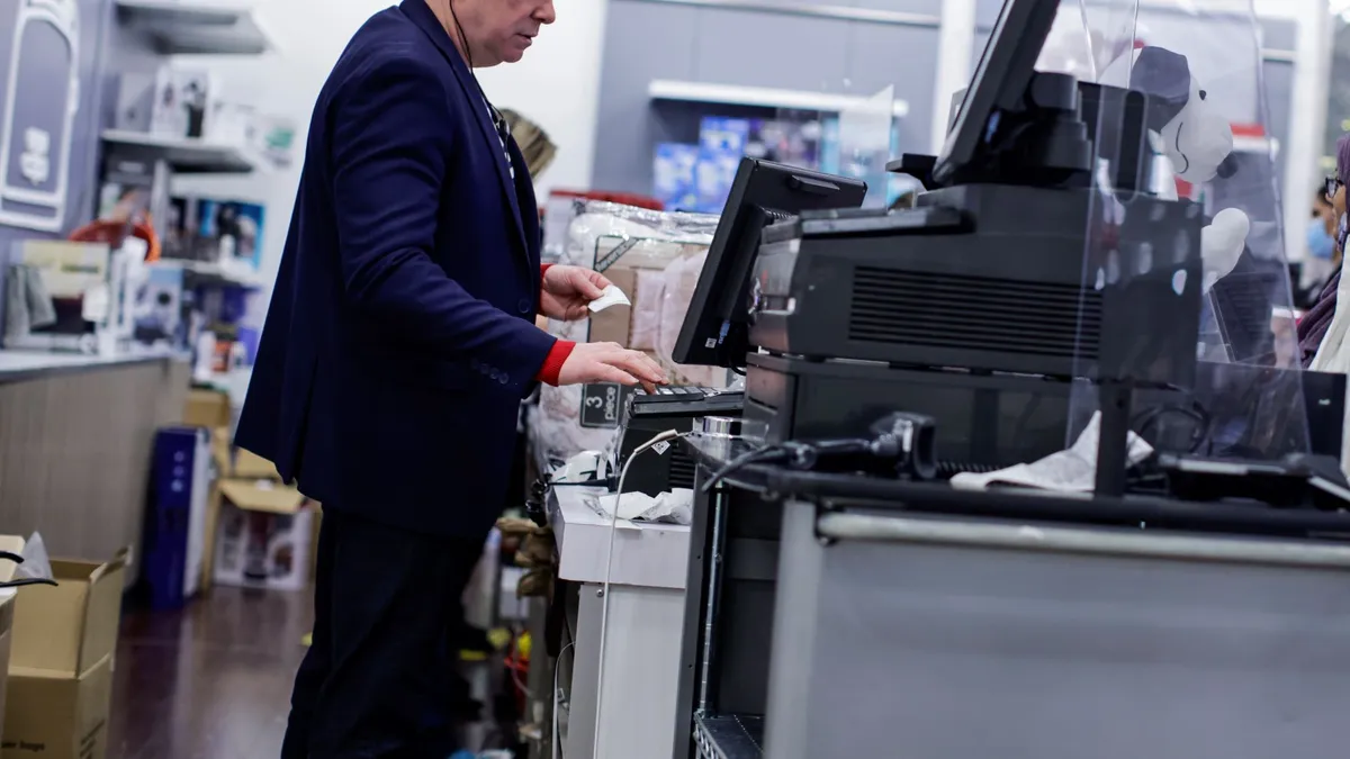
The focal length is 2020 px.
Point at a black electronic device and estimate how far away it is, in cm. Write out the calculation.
Location: (988, 286)
Endpoints: (754, 281), (1199, 289)
Span in the image = √((1199 - 754)² + (289 - 281)²) = 445 px
True span ≈ 47.0 cm
Depth = focal length · true span / span in the image = 2020 · 47.0 / 445 = 213.3 cm
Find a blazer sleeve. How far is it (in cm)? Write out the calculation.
Location: (405, 222)
Endpoints: (357, 73), (511, 387)
Span in the image = √((511 - 357)² + (387 - 73)²) = 350 px
True span ≈ 41.6 cm
Depth = focal length · true span / span in the image = 2020 · 41.6 / 350 = 240.1 cm
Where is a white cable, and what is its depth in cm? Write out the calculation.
Location: (609, 557)
Endpoints: (595, 753), (644, 443)
Span in the image = √((644 - 595)² + (753 - 443)²) = 314 px
True span ≈ 41.6 cm
Depth = focal length · true span / span in the image = 2020 · 41.6 / 314 = 267.6 cm
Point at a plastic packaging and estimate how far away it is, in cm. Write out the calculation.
Location: (603, 251)
Endpoints: (545, 462), (644, 208)
Span in the image = √((644 - 545)² + (462 - 208)²) = 273 px
True span ≈ 46.0 cm
Depth = focal length · true span / span in the image = 2020 · 46.0 / 273 = 340.4 cm
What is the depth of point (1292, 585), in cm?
203.5
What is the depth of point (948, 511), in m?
2.007
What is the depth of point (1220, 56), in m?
2.381
